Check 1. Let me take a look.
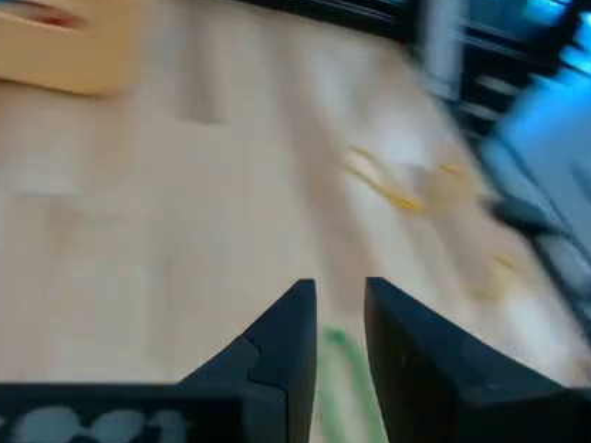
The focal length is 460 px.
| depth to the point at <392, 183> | 14 inches. |
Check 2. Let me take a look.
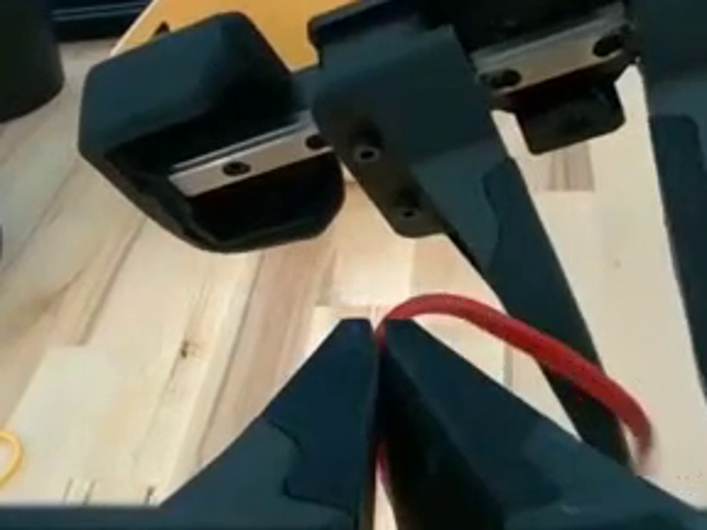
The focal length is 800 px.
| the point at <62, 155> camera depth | 20 inches. |
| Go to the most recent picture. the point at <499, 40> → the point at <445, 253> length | 10 inches. |
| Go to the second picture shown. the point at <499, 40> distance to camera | 6 inches. |
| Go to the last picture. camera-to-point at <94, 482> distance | 13 inches. |
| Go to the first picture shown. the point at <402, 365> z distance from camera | 3 inches. |
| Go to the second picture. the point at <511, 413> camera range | 3 inches. |
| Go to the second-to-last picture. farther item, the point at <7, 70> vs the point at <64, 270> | The point at <7, 70>. |
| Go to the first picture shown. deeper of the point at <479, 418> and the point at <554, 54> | The point at <554, 54>. |
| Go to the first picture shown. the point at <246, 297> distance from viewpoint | 10 inches. |
